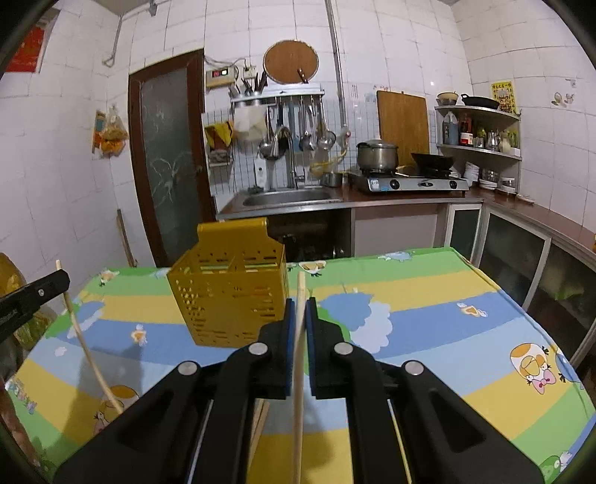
Camera-to-point (x=140, y=155) range in m? Digits only.
Answer:
1.33
Is point (x=379, y=108) at less than 3.1 m from the camera?
Answer:
yes
distance camera point (x=199, y=206)
In m, please. Digits only.
Answer:
1.52
